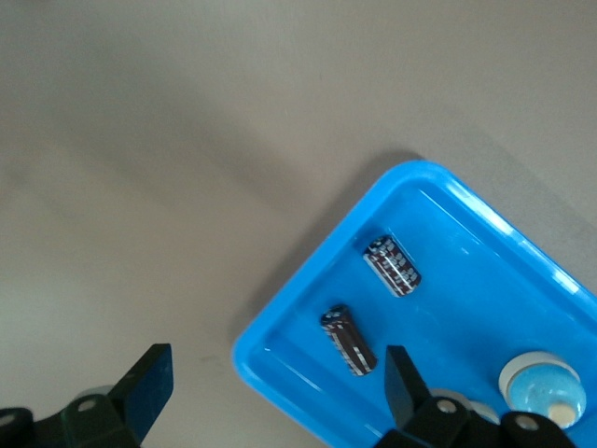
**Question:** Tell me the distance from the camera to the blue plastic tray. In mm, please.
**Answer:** The blue plastic tray sits about 319 mm away.

